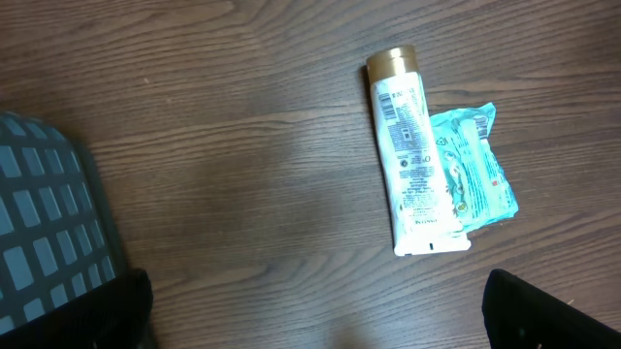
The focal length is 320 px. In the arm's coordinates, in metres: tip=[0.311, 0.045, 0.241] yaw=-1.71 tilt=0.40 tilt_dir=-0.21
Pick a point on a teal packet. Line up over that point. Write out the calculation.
Teal packet: pixel (479, 188)
Where the gripper would land: (304, 193)
Offset right in the picture: about 0.178 m
Offset up in the picture: about 0.010 m
Picture right, in the arm's axes = (cos(yaw), sin(yaw)) = (cos(-1.71), sin(-1.71)) = (-0.139, -0.990)
Picture up, in the arm's axes = (-sin(yaw), cos(yaw)) = (0.990, -0.139)
Move = offset right * picture right + offset up * picture up = 0.178 * (-0.139, -0.990) + 0.010 * (0.990, -0.139) = (-0.015, -0.178) m
Target = tip + move = (0.311, 0.045) + (-0.015, -0.178) = (0.296, -0.133) m
Distance to move = sqrt((-0.015)^2 + (-0.178)^2) = 0.179 m
Already lined up (within 0.02 m)? 0.179 >= 0.02, so no
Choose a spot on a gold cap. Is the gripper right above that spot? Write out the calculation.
Gold cap: pixel (391, 62)
Where the gripper would land: (304, 193)
Offset right in the picture: about 0.081 m
Offset up in the picture: about 0.128 m
Picture right, in the arm's axes = (cos(yaw), sin(yaw)) = (cos(-1.71), sin(-1.71)) = (-0.139, -0.990)
Picture up, in the arm's axes = (-sin(yaw), cos(yaw)) = (0.990, -0.139)
Move = offset right * picture right + offset up * picture up = 0.081 * (-0.139, -0.990) + 0.128 * (0.990, -0.139) = (0.115, -0.098) m
Target = tip + move = (0.311, 0.045) + (0.115, -0.098) = (0.426, -0.053) m
Distance to move = sqrt(0.115^2 + (-0.098)^2) = 0.151 m
Lined up (within 0.02 m)? 0.151 >= 0.02, so no
